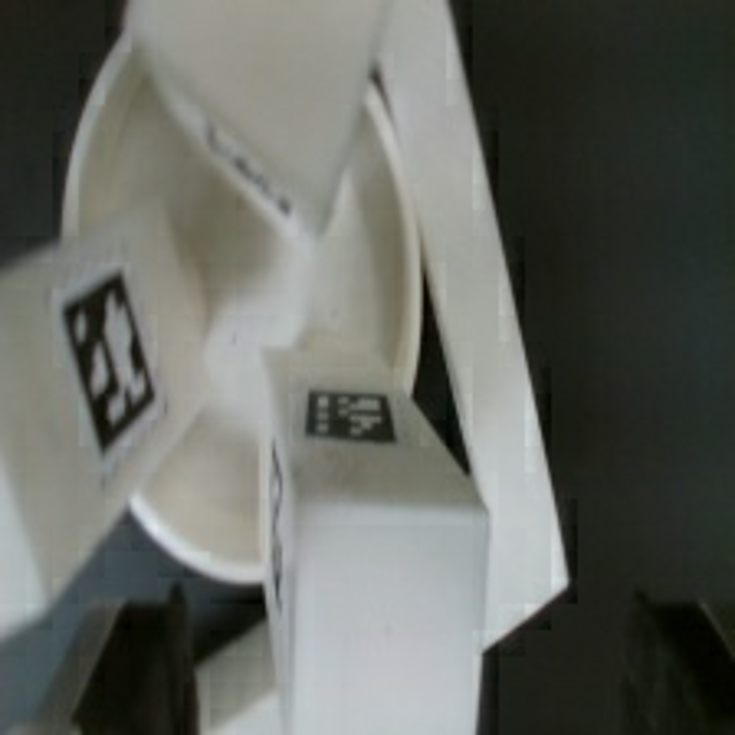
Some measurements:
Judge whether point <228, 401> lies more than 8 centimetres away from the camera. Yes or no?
Yes
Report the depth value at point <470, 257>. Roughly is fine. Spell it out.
Fifteen centimetres
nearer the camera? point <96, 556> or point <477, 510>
Point <477, 510>
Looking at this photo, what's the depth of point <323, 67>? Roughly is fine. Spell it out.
Eight centimetres
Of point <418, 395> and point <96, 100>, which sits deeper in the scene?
Point <418, 395>
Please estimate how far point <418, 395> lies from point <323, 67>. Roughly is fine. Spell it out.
Eleven centimetres
